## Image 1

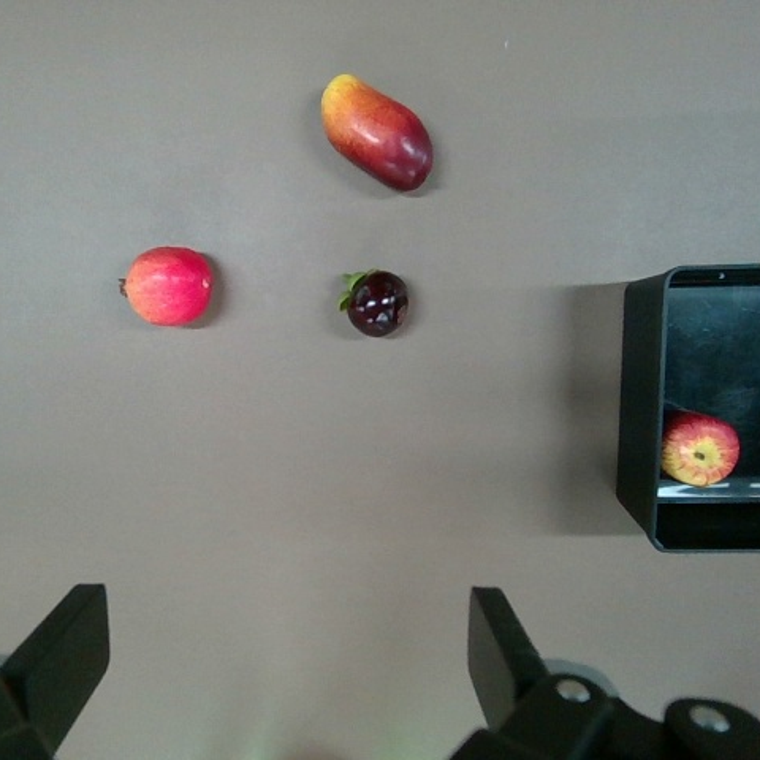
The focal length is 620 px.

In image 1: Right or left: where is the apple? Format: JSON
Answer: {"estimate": "right"}
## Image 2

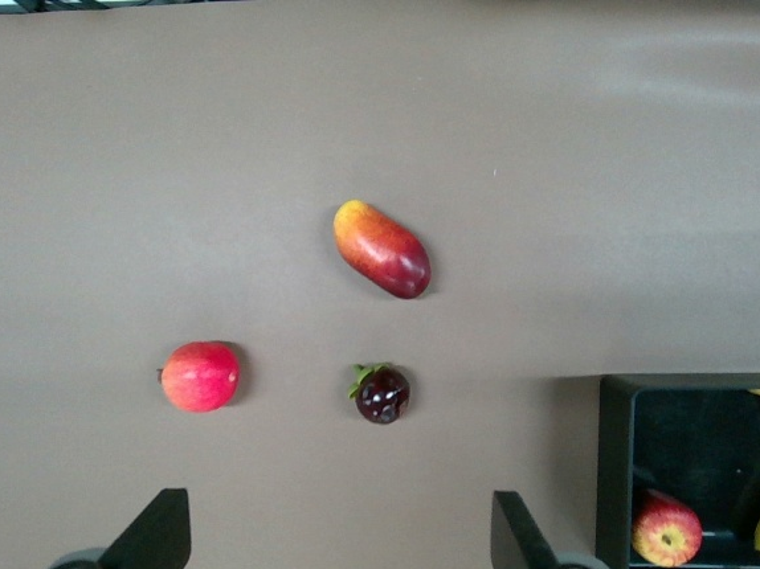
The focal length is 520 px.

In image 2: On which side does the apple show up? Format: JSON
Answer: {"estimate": "right"}
